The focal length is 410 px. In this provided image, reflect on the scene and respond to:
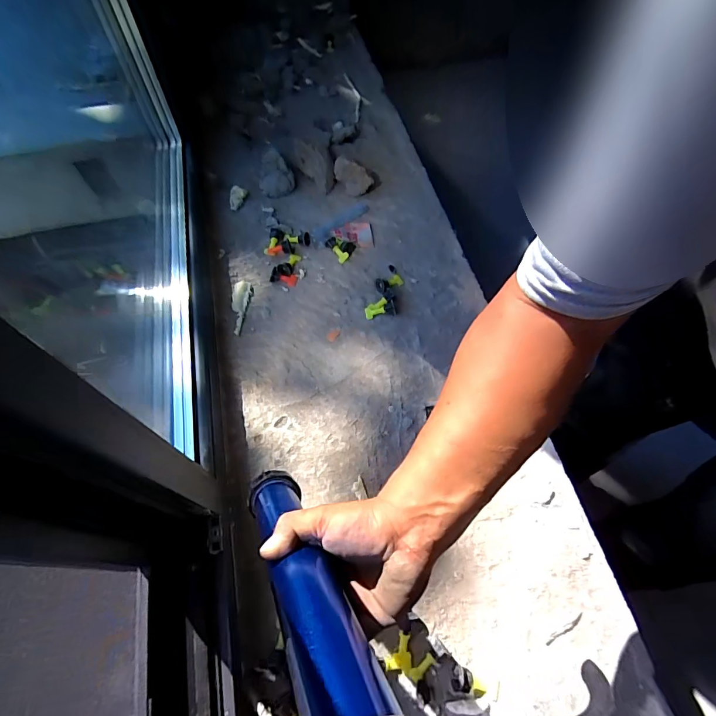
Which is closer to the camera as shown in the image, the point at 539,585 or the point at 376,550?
the point at 376,550

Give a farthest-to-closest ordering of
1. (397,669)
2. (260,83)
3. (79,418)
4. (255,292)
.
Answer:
1. (260,83)
2. (255,292)
3. (397,669)
4. (79,418)

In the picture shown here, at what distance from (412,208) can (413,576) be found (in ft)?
2.922

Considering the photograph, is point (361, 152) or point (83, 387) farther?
point (361, 152)

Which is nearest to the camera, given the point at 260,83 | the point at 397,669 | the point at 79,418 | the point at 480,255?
the point at 79,418

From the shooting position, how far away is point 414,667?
0.576 meters

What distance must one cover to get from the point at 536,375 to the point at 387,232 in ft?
2.355

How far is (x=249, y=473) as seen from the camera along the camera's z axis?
71.3cm

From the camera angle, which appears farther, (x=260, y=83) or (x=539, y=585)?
(x=260, y=83)

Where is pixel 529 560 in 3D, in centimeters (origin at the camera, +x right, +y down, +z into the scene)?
(27.0, 31.8, 65.0)

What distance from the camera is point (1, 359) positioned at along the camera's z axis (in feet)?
0.847

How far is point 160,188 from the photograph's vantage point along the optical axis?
111.3 cm

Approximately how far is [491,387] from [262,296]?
2.162 feet

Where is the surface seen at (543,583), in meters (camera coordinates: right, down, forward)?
(0.284, 0.345, 0.632)

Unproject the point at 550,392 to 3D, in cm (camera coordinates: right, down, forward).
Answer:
(16.8, 3.0, 36.0)

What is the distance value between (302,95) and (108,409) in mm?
1205

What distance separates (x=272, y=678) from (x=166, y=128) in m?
1.176

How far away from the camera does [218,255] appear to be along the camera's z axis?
0.957 m

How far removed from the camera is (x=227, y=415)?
77.4cm

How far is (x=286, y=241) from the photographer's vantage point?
3.120 ft

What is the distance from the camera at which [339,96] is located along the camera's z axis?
4.098 feet

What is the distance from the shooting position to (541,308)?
1.186 feet

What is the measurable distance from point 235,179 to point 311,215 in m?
0.250
